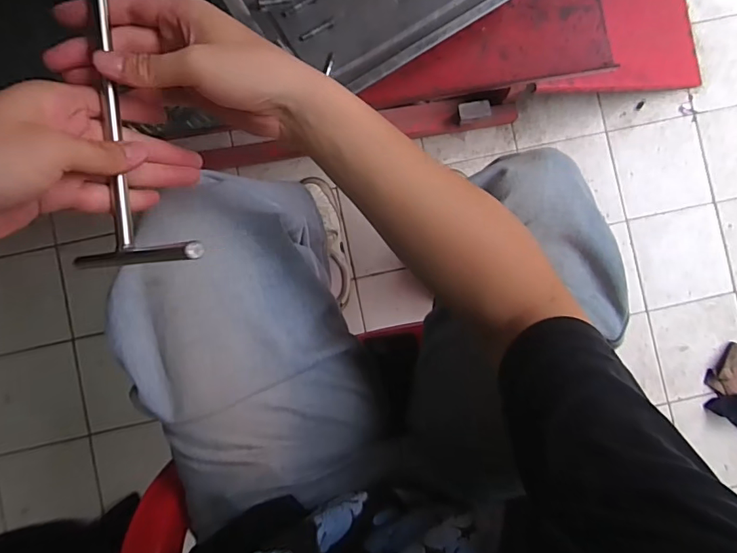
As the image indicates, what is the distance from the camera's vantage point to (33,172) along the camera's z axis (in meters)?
0.266

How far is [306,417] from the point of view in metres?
0.502

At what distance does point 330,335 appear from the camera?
0.540 metres

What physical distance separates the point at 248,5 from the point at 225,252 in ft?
0.892

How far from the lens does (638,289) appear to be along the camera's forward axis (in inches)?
39.21

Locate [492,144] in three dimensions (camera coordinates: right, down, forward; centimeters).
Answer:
(27.7, -29.2, 99.3)

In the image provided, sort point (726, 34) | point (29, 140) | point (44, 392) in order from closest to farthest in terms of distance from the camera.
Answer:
1. point (29, 140)
2. point (726, 34)
3. point (44, 392)

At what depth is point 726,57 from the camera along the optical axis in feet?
3.023

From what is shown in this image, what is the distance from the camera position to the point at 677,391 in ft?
3.245

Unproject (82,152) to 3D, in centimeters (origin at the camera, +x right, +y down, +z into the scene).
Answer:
(-15.9, -7.2, 28.2)

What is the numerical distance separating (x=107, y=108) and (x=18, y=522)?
1.179 meters

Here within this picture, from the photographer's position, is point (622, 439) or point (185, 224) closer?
point (622, 439)

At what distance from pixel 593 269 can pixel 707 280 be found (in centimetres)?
77.7

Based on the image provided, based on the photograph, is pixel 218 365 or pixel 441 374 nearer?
pixel 218 365

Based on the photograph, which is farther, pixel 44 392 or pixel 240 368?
pixel 44 392

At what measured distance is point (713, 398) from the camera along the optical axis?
98.5cm

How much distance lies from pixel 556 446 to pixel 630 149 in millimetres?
900

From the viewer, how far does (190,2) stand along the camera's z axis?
315 millimetres

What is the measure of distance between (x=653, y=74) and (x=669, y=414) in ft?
2.368

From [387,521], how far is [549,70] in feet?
1.524

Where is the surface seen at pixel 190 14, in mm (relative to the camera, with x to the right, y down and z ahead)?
(-116, -175, 312)

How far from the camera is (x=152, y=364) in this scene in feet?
1.582

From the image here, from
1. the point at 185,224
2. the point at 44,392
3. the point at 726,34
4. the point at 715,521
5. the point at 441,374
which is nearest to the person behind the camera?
the point at 715,521
